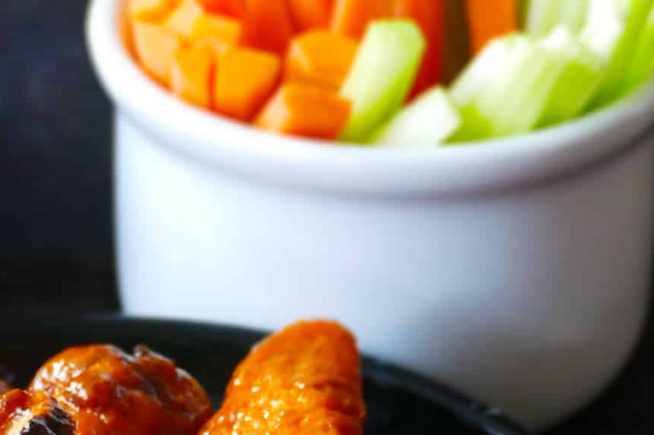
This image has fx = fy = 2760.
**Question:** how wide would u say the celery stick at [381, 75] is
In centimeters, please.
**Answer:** 1.6 cm.

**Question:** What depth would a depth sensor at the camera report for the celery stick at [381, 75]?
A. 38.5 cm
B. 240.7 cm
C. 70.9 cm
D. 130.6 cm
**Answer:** C

